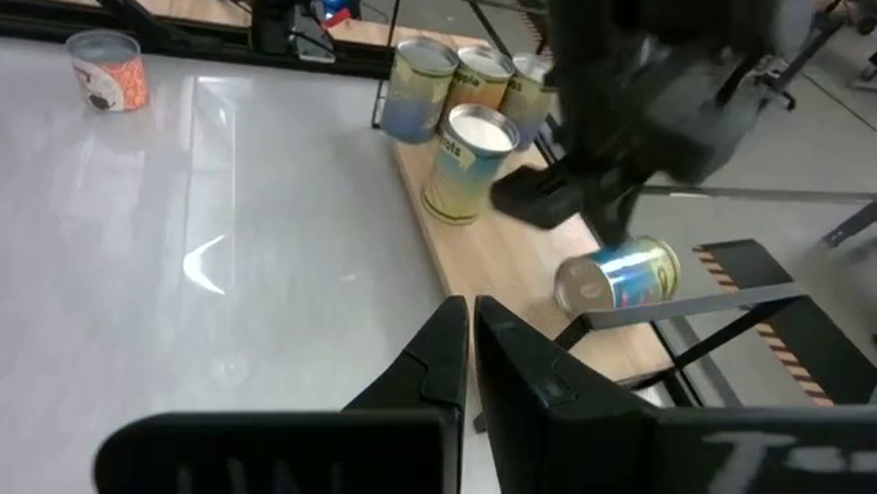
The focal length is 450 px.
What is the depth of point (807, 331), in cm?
179.7
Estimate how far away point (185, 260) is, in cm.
40.0
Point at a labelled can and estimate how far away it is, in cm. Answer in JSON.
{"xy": [425, 63], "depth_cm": 45.8}
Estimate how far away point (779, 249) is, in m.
2.13
